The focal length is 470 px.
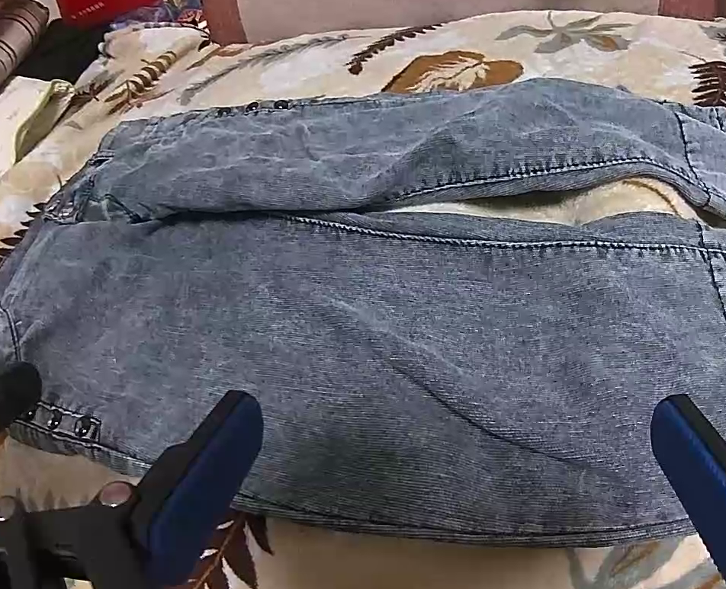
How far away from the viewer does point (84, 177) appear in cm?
39.4

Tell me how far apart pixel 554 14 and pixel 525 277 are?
45.6 centimetres

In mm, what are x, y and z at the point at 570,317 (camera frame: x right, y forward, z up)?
(105, 222, -13)

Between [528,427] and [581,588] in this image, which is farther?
[528,427]

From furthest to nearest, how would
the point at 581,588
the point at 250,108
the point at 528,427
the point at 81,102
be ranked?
the point at 81,102
the point at 250,108
the point at 528,427
the point at 581,588

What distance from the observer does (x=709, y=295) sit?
0.201 m

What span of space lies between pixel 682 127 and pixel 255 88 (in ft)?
1.436

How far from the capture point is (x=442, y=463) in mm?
199

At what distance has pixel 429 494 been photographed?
0.628 ft

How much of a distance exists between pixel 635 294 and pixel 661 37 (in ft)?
1.348

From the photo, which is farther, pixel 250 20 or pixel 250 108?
pixel 250 20

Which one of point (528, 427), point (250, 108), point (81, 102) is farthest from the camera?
point (81, 102)

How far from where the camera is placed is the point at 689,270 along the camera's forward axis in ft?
0.686

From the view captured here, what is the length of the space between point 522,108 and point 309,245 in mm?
166

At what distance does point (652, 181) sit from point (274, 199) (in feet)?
0.786

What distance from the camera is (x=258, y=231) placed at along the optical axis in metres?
0.326

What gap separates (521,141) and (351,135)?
5.92 inches

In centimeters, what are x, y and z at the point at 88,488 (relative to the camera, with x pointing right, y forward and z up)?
(-16.9, 22.8, -11.6)

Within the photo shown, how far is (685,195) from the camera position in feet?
0.758

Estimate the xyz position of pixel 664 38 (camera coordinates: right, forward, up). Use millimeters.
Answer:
(342, 402, 300)

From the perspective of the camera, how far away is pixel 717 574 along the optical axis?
0.131 metres

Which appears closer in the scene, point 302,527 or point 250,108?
point 302,527

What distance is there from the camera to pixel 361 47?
1.684 feet
